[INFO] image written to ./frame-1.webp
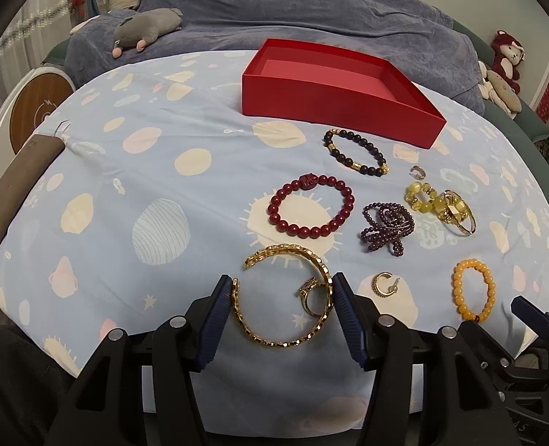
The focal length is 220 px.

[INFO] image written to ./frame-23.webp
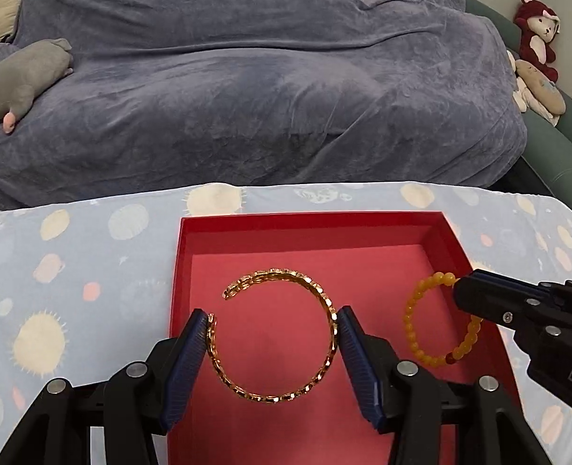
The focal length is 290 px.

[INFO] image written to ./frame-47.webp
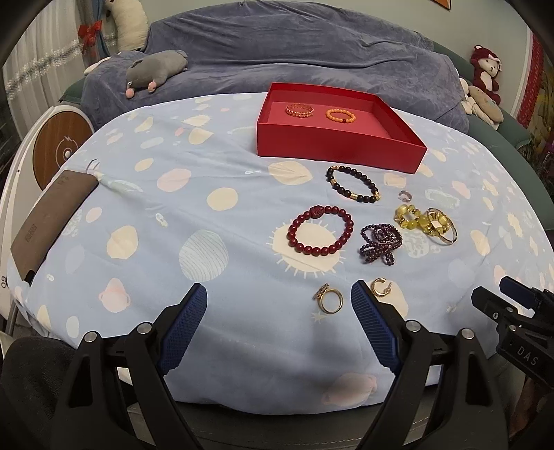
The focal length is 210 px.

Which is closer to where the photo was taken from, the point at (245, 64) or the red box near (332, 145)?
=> The red box near (332, 145), by the look of it.
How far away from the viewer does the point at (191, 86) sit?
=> That's 75.6 cm.
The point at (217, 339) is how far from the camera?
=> The depth is 13.5 cm.
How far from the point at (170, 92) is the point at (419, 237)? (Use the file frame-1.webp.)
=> Looks like 34.0 cm.
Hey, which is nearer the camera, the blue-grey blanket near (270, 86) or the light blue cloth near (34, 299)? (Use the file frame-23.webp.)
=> It looks like the light blue cloth is nearer.
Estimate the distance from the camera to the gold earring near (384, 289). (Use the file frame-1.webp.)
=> Looks like 13.2 cm.
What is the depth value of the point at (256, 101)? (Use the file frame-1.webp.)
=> 20.9 cm.
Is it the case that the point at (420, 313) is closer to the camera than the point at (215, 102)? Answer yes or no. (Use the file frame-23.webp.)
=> yes
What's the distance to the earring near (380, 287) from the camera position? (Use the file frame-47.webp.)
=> Its depth is about 16.3 cm.
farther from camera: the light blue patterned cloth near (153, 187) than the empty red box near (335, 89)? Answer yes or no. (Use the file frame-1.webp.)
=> no
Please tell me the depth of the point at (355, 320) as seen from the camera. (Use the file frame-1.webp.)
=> The depth is 7.8 cm.
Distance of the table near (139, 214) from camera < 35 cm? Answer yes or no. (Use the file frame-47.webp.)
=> yes
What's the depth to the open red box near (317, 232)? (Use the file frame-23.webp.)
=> It's about 25.3 cm away.
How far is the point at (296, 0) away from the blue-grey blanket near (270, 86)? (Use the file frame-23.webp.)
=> Straight line: 49.6 cm.
